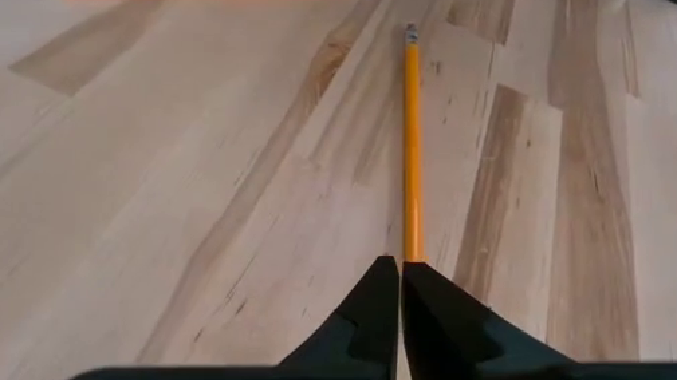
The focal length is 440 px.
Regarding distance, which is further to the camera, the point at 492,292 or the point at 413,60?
the point at 413,60

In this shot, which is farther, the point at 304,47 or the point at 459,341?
the point at 304,47

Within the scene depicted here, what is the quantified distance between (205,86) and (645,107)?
11.05 inches

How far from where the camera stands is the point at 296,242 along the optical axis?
0.579ft

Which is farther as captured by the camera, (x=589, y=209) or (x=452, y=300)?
(x=589, y=209)

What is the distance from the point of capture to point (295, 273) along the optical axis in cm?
16.9

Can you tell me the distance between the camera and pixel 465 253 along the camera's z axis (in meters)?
0.19

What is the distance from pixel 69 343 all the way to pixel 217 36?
0.16 metres

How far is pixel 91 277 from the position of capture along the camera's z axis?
0.505 feet

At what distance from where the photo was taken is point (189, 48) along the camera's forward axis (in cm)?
22.6

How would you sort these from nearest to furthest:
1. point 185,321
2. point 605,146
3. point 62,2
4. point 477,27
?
point 185,321
point 62,2
point 605,146
point 477,27

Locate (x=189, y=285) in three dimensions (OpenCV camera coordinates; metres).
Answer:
(-0.054, 0.035, 0.159)

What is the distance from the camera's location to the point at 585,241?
0.677ft

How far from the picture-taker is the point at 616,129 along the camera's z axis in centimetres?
26.2

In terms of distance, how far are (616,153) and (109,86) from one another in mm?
274

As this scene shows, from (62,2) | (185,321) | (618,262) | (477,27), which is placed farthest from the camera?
(477,27)

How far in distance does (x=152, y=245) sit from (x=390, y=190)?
10.2 cm

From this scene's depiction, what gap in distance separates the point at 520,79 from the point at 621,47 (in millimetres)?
121

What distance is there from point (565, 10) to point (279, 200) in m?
0.29

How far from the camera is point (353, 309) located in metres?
0.07

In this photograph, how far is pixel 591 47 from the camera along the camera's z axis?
0.31 m

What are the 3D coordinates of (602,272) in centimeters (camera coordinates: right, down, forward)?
(12.5, 3.9, 19.7)

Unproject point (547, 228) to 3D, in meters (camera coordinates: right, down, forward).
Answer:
(0.102, 0.019, 0.206)
